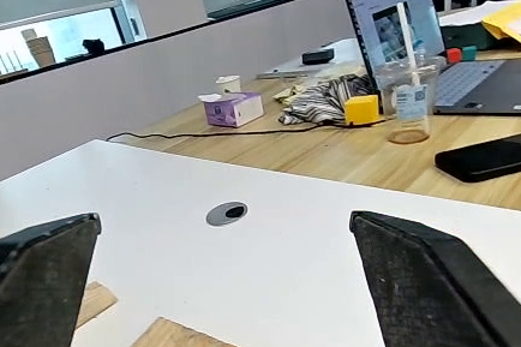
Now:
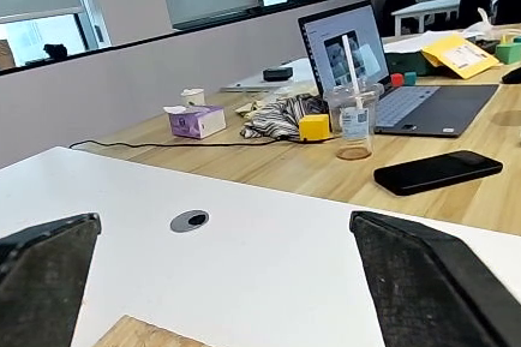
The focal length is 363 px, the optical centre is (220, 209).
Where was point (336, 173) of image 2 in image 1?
[390, 159]
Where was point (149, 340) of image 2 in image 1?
[187, 346]
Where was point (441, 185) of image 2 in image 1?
[518, 170]
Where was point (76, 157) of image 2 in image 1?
[112, 150]
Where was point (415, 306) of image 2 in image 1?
on the gripper
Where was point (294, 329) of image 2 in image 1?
[352, 337]
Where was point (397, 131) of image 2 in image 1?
[459, 110]
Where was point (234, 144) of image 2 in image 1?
[273, 131]
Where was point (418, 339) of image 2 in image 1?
on the gripper
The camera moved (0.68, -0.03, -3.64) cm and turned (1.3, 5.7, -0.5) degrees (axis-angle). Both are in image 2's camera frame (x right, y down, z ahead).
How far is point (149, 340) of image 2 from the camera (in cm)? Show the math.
Match in image 1: (187, 346)
Lens distortion: small
With the camera's turn undone = (187, 346) rotated by (-1.3, -5.7, 0.5) degrees = (148, 357)
Shift in y = 357 − 340 = 17 px
Pixels from centre = 357 − 209 = 148 px
Depth = (focal length × move down − pixels from centre × move ahead) ÷ shift = (363 × (-0.03) − 148 × (-3.64)) ÷ 17 = (-10.89 − (-538.72)) ÷ 17 = 527.83 ÷ 17 = 31.0 cm
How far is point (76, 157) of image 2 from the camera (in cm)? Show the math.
Match in image 1: (112, 150)
Lens distortion: small
With the camera's turn undone = (112, 150) rotated by (-1.3, -5.7, 0.5) degrees = (72, 155)
Shift in x = 72 − 76 = -4 px, too small to triangulate
Estimated depth ≈ 97.8 cm
